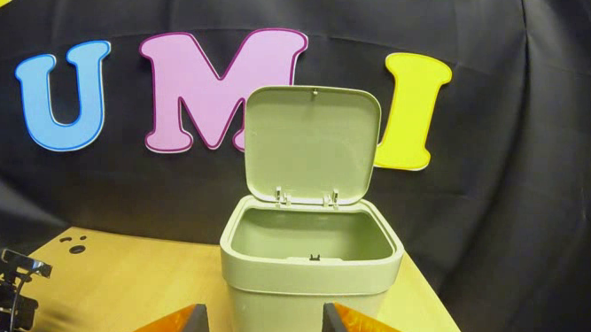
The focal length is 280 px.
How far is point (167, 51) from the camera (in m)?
0.51
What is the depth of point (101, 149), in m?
0.63
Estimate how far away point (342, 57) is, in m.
0.50
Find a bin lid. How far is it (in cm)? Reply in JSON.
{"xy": [309, 122], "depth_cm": 38.6}
